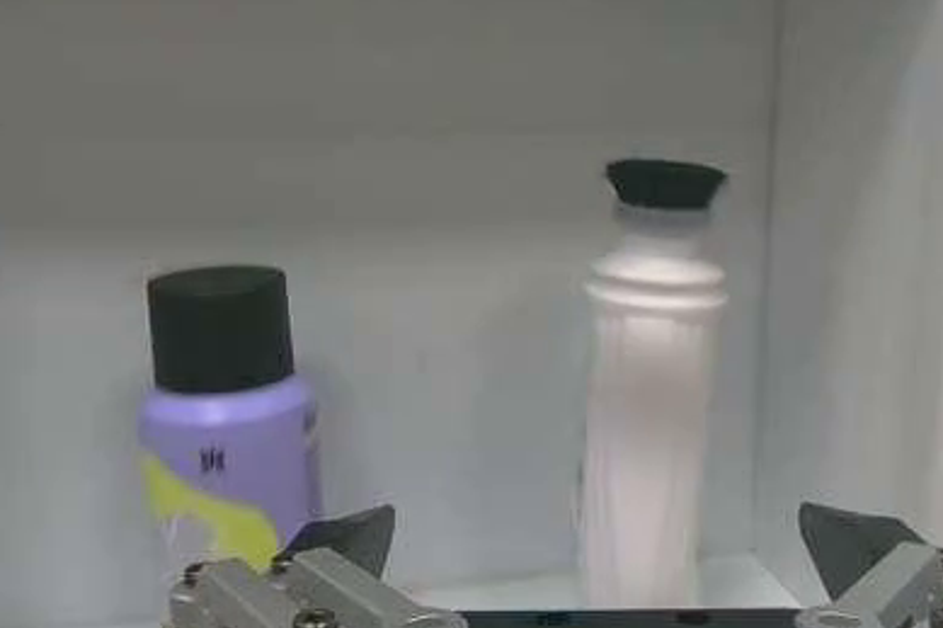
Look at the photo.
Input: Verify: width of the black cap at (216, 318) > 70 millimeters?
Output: No.
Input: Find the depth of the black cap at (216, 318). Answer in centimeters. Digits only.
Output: 23.2
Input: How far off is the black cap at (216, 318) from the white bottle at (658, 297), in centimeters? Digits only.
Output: 10.9
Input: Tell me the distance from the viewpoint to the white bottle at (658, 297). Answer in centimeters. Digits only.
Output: 24.6
